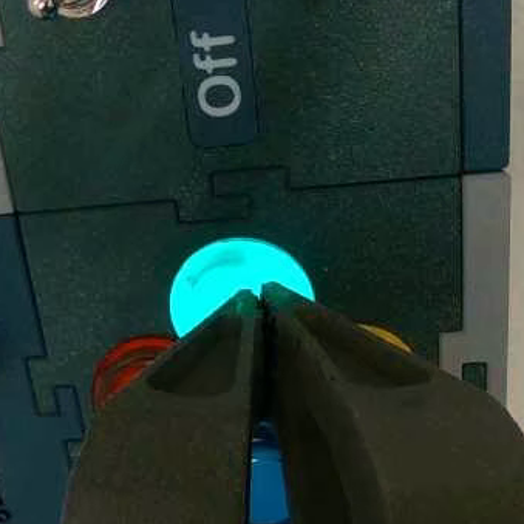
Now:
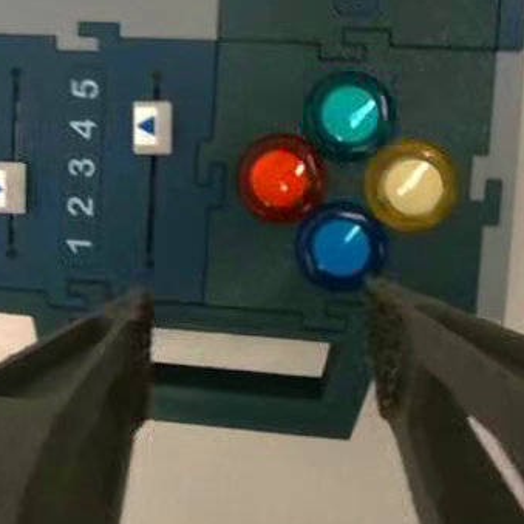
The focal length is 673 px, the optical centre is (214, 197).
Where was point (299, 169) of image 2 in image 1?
hidden
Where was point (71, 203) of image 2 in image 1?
out of view
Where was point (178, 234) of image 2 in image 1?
[32, 477]
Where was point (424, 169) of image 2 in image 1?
hidden
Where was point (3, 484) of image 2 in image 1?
on the gripper
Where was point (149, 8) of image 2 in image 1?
out of view
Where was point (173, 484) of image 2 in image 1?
out of view
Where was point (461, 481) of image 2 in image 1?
on the gripper
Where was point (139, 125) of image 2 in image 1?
out of view
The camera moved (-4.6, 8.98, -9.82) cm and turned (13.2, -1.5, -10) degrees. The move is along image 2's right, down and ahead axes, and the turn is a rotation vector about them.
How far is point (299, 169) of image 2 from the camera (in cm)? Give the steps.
Match in image 1: hidden, so can't triangulate
Depth by eye ≈ 24.0 cm
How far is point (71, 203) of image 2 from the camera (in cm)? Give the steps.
Match in image 1: out of view, so can't triangulate
Depth by eye ≈ 26.1 cm
